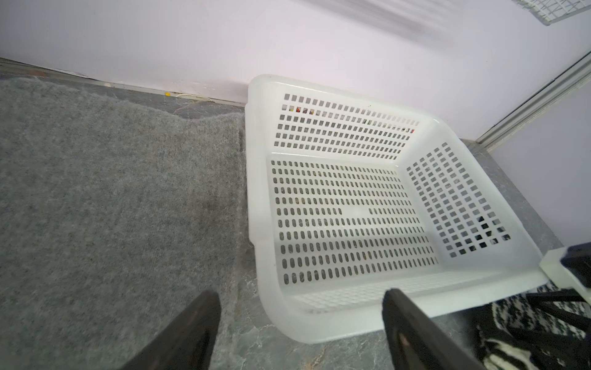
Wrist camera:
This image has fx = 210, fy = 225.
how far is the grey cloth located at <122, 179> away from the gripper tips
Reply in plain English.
20.7 centimetres in a straight line.
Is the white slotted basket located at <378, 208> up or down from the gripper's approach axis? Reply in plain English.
It's down in the gripper's frame.
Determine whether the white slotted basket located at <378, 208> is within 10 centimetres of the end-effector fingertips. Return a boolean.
false
